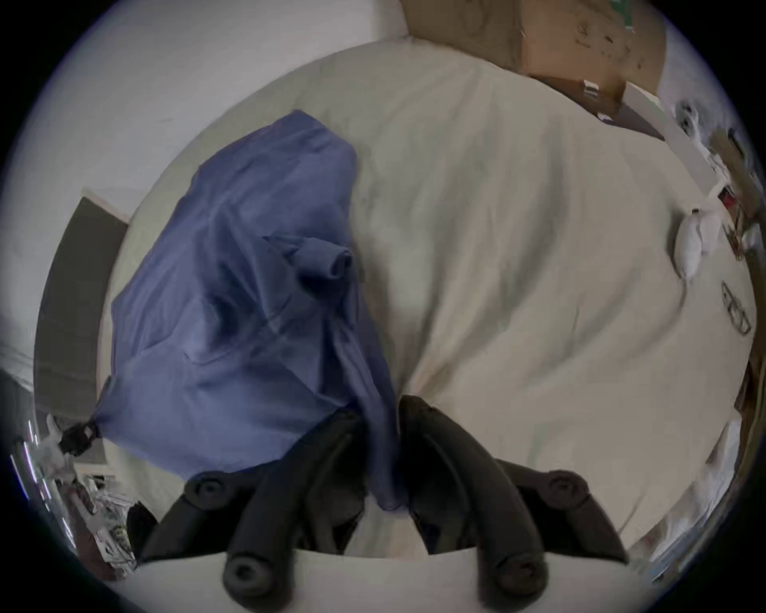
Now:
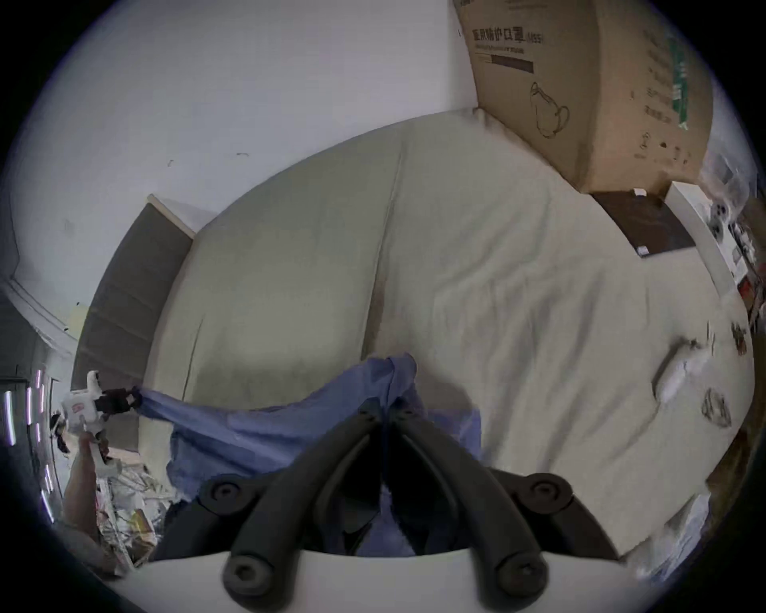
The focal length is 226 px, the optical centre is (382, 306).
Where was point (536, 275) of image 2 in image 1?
[470, 121]
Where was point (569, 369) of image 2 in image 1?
[550, 214]
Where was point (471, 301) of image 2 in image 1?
[378, 152]
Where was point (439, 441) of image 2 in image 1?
on the gripper
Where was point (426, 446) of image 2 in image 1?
on the gripper
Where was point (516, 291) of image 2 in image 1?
[443, 135]
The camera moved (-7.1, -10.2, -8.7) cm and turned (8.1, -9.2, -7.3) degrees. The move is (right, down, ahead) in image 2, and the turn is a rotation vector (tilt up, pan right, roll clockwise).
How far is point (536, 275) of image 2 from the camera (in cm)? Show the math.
In image 1: (470, 121)
Lens distortion: too large to triangulate
Estimated depth ≈ 25.2 cm
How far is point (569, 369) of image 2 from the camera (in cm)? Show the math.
In image 1: (550, 214)
Lens distortion: too large to triangulate
Estimated depth ≈ 19.2 cm
